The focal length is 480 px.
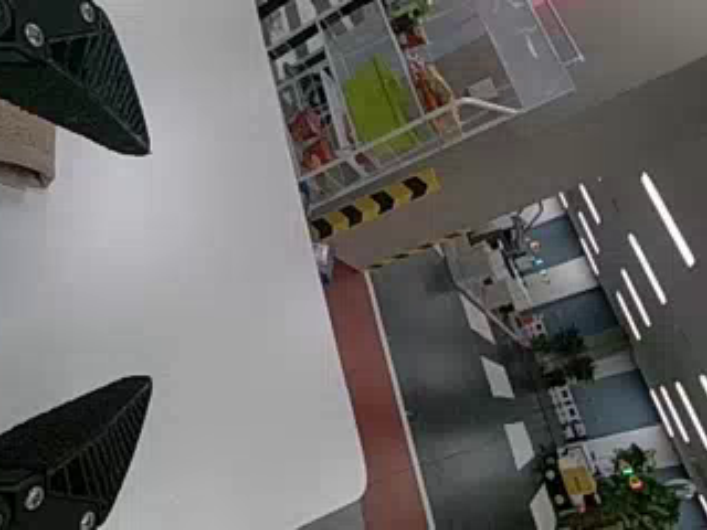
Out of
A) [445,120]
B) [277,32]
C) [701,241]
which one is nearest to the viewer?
[445,120]

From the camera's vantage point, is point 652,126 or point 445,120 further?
point 652,126

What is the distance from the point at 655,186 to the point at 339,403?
6536 millimetres

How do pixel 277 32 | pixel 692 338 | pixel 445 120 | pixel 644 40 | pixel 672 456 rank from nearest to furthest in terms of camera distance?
pixel 445 120 → pixel 644 40 → pixel 277 32 → pixel 692 338 → pixel 672 456

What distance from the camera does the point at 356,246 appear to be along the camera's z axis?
299.1 cm

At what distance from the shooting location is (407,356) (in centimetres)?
371.4

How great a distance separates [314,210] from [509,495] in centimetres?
403.7

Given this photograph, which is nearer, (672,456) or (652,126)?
(652,126)

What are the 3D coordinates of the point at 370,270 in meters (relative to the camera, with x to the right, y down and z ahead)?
(0.121, 0.043, 3.694)

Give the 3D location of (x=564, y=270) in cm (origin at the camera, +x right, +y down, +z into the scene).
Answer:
(457.8, 12.2, 1059.2)

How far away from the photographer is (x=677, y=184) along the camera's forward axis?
5.25m

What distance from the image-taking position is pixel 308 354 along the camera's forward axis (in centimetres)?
57.3

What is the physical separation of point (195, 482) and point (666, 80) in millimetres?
2542

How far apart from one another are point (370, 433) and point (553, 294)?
30.202 ft

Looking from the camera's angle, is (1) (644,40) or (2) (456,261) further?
(2) (456,261)

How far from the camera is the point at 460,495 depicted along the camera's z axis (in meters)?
3.62

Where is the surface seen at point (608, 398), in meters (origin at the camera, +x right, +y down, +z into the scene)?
(5.708, 3.004, 10.918)

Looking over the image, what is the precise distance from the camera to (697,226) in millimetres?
5178

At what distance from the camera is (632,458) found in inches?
364.27

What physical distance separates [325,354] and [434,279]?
17.074ft

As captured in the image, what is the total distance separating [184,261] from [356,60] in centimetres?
208.1

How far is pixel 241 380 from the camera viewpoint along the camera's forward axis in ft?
1.45

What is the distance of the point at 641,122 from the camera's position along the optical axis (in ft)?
7.96
